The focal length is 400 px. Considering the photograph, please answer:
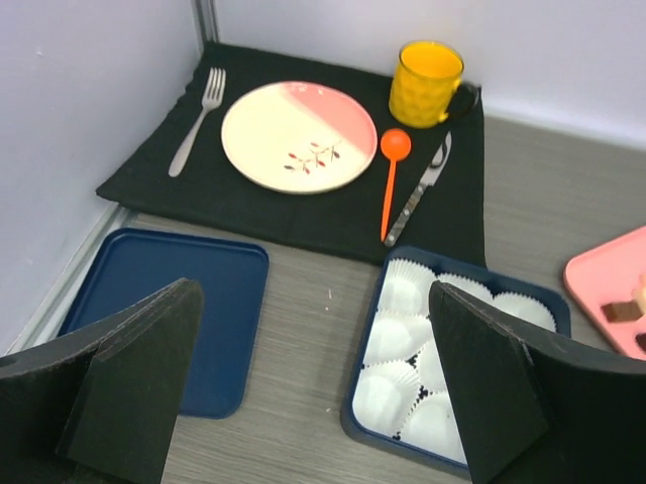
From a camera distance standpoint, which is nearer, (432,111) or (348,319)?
(348,319)

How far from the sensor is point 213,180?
0.488 meters

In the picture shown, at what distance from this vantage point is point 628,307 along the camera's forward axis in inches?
16.81

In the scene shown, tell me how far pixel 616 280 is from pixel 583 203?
0.384 ft

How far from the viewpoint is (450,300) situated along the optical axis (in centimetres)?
12.9

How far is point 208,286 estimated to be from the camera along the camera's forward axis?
0.421 metres

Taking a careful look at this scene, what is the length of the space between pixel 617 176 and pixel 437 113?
273mm

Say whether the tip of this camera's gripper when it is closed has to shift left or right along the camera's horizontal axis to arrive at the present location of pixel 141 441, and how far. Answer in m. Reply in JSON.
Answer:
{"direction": "left", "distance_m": 0.043}

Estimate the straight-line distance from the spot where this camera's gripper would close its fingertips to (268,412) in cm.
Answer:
25.5

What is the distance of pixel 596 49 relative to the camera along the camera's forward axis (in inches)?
20.99

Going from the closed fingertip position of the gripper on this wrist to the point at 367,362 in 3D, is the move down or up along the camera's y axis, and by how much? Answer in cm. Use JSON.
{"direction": "down", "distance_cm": 9.2}

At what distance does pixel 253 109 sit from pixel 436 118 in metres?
0.258

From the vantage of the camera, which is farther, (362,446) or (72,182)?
(72,182)

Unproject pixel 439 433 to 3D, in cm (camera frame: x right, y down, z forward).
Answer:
(10.0, 16.4, 34.1)

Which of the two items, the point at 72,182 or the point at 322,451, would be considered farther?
the point at 72,182

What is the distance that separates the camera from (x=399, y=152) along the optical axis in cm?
52.9

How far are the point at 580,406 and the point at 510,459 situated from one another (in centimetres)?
3.2

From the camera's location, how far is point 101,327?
3.82 inches

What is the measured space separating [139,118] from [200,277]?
0.850 feet

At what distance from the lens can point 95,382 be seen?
3.14 inches

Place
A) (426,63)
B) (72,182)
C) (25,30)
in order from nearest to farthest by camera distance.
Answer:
(25,30) < (72,182) < (426,63)

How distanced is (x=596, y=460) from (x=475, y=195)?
0.480 m

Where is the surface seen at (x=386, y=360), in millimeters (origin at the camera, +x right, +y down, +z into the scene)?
(59, 111, 376)

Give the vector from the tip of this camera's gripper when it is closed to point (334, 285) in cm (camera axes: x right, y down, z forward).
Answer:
(1.5, 2.7, 28.4)

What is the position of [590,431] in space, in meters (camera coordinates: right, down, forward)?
(0.043, 0.030, 0.063)

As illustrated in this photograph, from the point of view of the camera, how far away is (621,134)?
614 millimetres

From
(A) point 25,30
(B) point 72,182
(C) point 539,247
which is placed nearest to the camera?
(A) point 25,30
